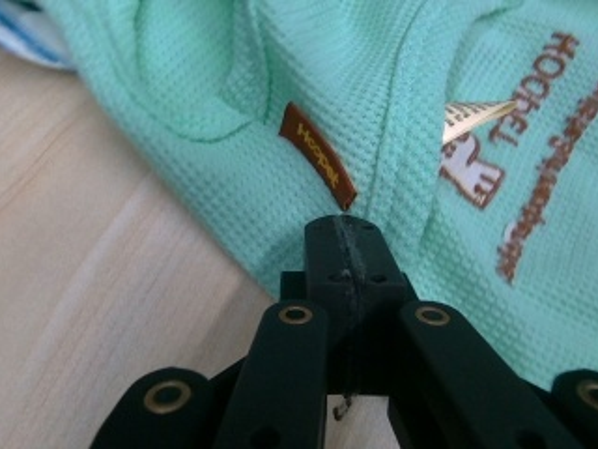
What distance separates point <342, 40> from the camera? roughly 11.5 cm
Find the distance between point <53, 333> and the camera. roughly 10.6 cm
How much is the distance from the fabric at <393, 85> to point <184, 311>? roughly 8.2 cm
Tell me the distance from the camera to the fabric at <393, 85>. roughly 10.5 cm
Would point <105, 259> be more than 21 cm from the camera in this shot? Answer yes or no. no
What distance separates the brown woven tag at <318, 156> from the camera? roughly 10.3 cm
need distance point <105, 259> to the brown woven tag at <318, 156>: roughly 6.5 cm
